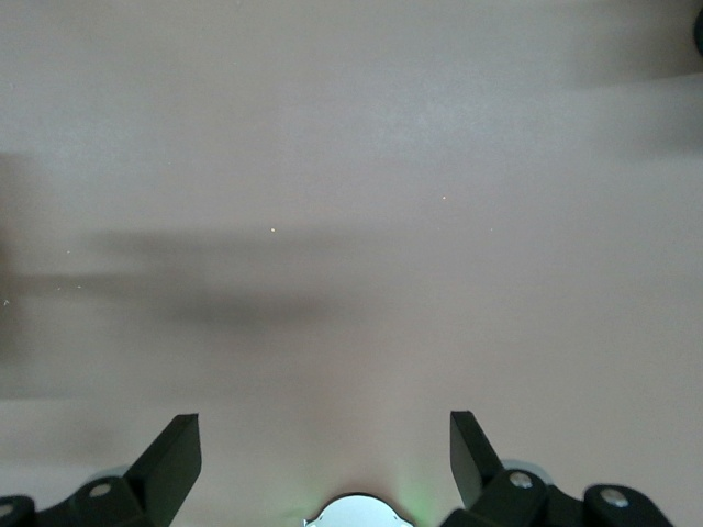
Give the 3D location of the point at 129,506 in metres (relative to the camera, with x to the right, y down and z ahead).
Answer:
(-0.052, 0.056, 0.098)

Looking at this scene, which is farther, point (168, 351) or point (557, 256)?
point (168, 351)

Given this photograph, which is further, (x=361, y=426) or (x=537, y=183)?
(x=361, y=426)

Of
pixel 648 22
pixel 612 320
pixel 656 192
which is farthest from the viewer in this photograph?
pixel 612 320

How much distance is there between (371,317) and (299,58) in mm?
376

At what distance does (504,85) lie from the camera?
1.836ft

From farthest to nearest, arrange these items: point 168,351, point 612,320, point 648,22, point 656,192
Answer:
1. point 168,351
2. point 612,320
3. point 656,192
4. point 648,22

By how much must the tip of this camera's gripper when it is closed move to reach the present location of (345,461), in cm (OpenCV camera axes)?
(-0.4, 26.6, 53.7)

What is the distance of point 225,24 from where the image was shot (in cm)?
55.6

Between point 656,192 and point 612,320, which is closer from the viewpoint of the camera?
point 656,192

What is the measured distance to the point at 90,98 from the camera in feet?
1.91

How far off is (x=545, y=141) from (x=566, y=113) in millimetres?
43

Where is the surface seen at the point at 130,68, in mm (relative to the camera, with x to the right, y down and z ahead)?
(-305, -268, 573)

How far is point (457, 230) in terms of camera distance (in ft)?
1.99

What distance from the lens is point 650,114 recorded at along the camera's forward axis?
1.838ft

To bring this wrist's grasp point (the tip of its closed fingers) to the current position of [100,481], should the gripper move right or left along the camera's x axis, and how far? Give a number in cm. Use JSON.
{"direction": "left", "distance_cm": 5.4}

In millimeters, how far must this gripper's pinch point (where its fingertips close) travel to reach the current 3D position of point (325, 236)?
464

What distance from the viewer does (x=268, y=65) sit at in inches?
22.29

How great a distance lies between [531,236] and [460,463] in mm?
518

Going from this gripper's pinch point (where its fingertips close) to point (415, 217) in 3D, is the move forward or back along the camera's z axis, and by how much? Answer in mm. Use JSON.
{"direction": "forward", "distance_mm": 440}

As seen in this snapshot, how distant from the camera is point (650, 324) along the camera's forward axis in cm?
62.6

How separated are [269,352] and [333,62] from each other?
43.1 cm

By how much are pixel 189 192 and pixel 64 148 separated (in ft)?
0.62

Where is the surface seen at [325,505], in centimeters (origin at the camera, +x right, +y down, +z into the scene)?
(-4.9, 41.2, 72.2)

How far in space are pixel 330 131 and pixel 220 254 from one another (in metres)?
0.24

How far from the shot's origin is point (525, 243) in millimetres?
606

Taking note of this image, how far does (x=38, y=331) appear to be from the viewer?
26.33 inches
